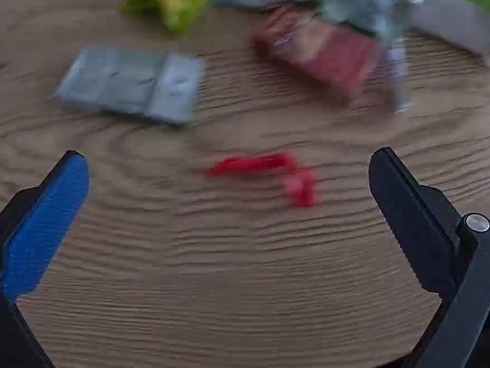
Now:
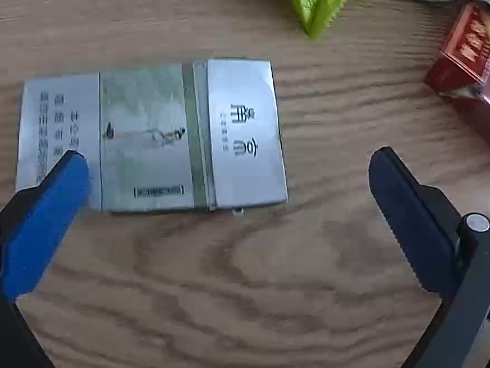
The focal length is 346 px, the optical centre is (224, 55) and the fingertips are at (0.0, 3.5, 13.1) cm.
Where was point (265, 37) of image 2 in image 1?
[158, 41]
